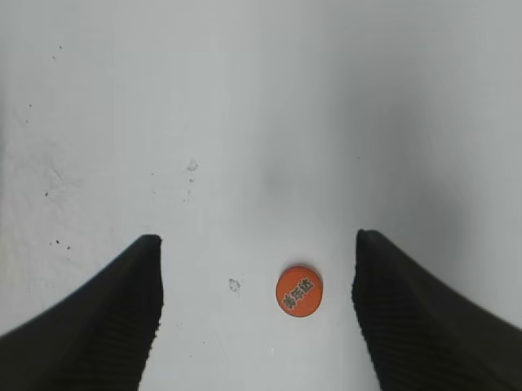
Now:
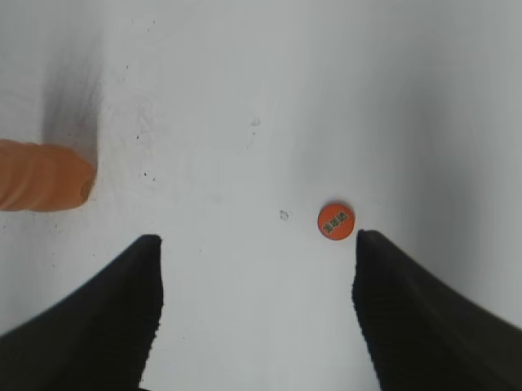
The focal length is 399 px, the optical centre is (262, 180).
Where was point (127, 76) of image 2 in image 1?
[32, 119]
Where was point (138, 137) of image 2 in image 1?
[47, 193]
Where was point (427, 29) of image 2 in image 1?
[395, 45]
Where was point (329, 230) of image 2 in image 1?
[291, 304]
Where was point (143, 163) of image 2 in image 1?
[53, 226]
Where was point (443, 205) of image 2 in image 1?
[432, 264]
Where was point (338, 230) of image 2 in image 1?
[303, 303]
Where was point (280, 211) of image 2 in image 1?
[230, 280]
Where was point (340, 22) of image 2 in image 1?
[288, 41]
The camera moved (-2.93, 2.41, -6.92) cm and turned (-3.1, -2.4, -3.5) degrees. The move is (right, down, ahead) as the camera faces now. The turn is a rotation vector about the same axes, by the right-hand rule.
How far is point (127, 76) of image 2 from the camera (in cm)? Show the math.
Same point in image 1: (32, 119)
Lens distortion: small
With the camera's turn undone = (32, 119) rotated by (3.1, 2.4, 3.5) degrees = (56, 85)
Disparity in x = 56 - 127 = -71 px
Pixels from centre = 56 - 262 = -206 px
Depth = (focal length * move right - pixels from centre * move ahead) / disparity = (399 * (-2.93) - (-206) * (-6.92)) / (-71) = (-1169.07 - 1425.52) / (-71) = -2594.59 / (-71) = 36.5 cm
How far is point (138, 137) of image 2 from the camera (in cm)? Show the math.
Same point in image 1: (47, 193)
Lens distortion: small
With the camera's turn undone = (47, 193) rotated by (3.1, 2.4, 3.5) degrees = (68, 159)
Disparity in x = 68 - 138 = -70 px
Pixels from centre = 68 - 262 = -194 px
Depth = (focal length * move right - pixels from centre * move ahead) / disparity = (399 * (-2.93) - (-194) * (-6.92)) / (-70) = (-1169.07 - 1342.48) / (-70) = -2511.55 / (-70) = 35.9 cm
